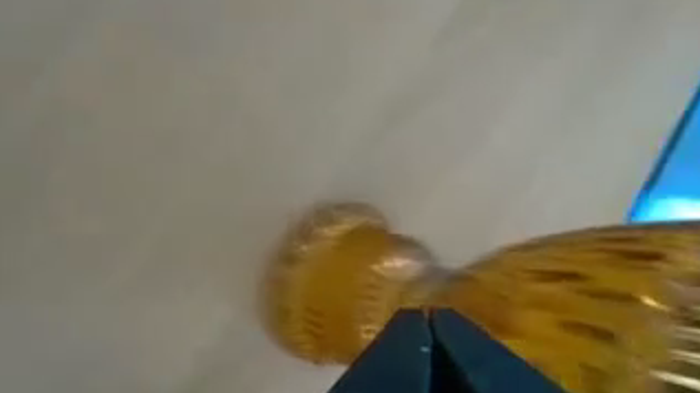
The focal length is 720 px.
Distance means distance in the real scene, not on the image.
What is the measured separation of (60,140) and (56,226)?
0.050 feet

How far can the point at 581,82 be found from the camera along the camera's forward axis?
0.224 m

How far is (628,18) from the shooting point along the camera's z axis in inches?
9.20

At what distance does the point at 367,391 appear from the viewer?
0.245ft

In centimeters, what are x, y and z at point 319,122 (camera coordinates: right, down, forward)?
(-0.7, -1.6, 15.9)

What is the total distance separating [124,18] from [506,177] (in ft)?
0.395

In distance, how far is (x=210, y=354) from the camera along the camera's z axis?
0.496 feet

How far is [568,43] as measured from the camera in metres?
0.215

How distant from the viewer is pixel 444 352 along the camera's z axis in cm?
8.7

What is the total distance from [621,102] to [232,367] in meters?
0.161

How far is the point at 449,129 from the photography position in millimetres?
187

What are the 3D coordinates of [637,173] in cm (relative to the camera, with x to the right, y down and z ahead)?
(10.4, -0.8, 25.8)

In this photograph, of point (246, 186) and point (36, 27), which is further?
point (246, 186)

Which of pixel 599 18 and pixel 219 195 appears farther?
pixel 599 18

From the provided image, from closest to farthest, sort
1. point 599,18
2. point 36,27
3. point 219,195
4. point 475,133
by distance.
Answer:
point 36,27
point 219,195
point 475,133
point 599,18

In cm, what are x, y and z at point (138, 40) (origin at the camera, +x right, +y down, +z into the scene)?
(-3.8, -2.8, 12.8)

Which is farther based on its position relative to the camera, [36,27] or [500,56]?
[500,56]

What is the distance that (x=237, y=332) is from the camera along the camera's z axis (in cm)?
15.4

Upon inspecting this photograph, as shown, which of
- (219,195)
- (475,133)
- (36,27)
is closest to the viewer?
(36,27)

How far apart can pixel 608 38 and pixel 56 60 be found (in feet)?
0.567

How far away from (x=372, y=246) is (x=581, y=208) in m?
0.110

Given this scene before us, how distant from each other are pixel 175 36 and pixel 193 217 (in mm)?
35

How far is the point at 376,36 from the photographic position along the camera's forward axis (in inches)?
6.49
